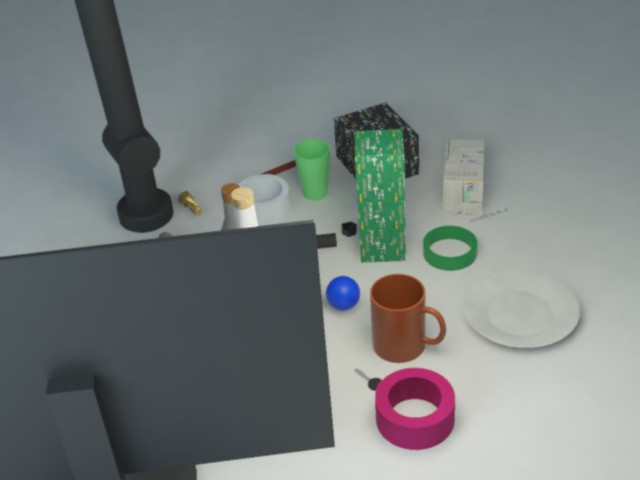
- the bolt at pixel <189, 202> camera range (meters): 1.9
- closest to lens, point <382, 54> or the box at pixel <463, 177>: box at pixel <463, 177>
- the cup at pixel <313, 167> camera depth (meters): 1.9
